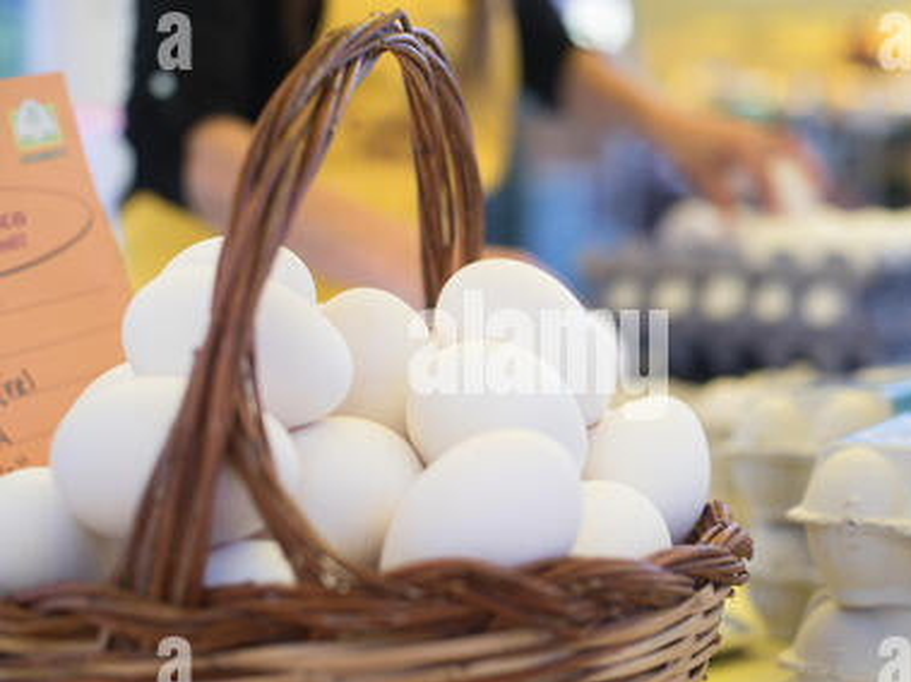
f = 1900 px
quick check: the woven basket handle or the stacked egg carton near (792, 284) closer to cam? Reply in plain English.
The woven basket handle is nearer.
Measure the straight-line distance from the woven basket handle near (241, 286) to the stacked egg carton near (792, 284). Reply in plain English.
They're about 83.7 centimeters apart.
